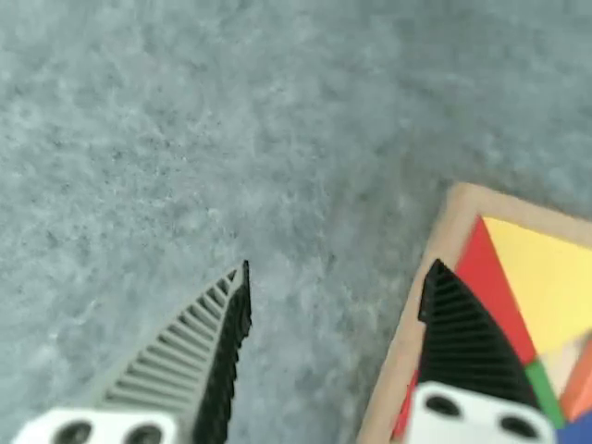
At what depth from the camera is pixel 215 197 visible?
0.15 metres

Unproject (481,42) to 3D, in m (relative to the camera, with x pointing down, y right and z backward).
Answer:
(-0.063, 0.068, -0.148)

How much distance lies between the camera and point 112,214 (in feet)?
0.51

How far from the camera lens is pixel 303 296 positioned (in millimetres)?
161

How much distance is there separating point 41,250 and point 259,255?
81 millimetres

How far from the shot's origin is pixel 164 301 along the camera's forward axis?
0.525 ft

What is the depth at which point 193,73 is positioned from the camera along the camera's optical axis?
0.481 feet

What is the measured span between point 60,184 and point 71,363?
6.9cm

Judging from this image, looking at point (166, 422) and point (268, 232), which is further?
point (268, 232)

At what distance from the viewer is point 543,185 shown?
158mm

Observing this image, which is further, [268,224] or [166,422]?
[268,224]

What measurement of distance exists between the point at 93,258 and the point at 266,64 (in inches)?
3.74

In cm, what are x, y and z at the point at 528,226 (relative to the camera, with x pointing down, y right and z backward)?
(0.2, 8.7, -15.2)

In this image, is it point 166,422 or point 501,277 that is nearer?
point 166,422

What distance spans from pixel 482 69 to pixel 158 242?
0.434ft

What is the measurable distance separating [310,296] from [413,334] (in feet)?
0.13

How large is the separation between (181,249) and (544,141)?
0.458 ft

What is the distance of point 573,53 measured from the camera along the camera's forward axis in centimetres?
15.0

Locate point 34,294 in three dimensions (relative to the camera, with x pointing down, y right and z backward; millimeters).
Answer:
(28, -96, -159)

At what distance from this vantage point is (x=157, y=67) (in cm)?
14.6

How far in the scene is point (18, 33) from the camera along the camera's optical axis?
0.14 metres
